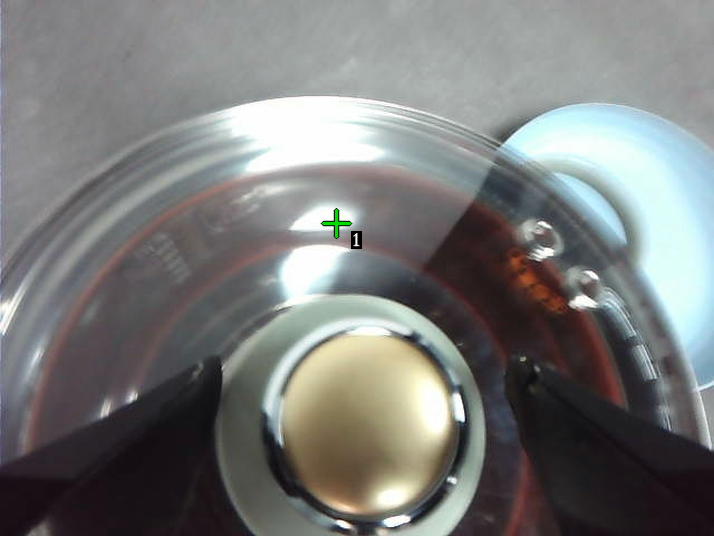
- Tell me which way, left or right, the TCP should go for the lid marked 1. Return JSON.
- {"estimate": "left"}
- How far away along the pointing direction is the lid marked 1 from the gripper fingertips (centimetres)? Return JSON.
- {"estimate_cm": 9.5}
